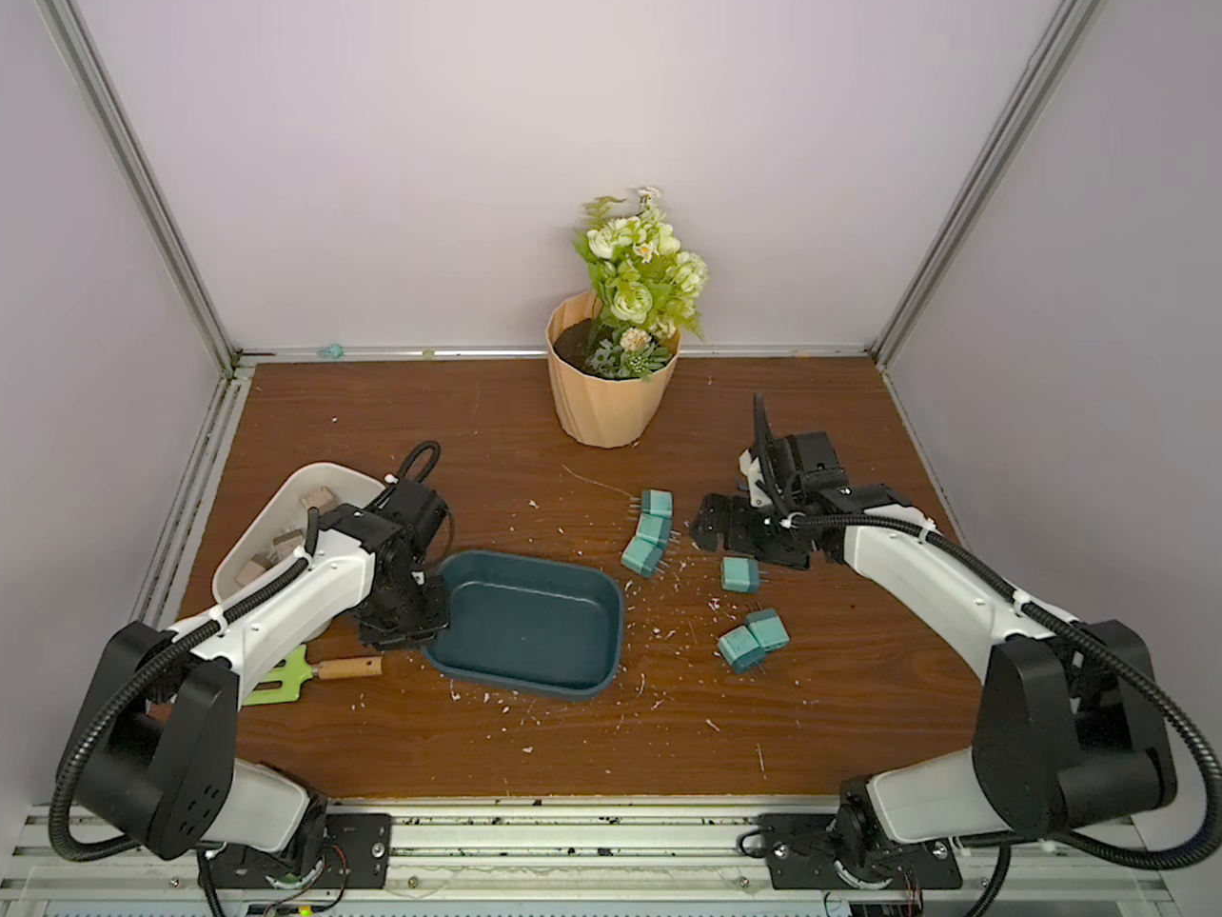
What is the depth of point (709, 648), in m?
0.892
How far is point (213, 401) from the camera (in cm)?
124.4
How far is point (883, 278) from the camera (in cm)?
113.1
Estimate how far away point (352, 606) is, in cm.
60.9
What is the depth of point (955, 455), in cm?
113.4
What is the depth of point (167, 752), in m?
0.429
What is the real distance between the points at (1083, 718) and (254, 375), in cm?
118.0
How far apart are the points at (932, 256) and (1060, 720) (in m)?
0.845
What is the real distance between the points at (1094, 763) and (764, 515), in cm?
37.1
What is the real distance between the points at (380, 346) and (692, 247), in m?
0.584
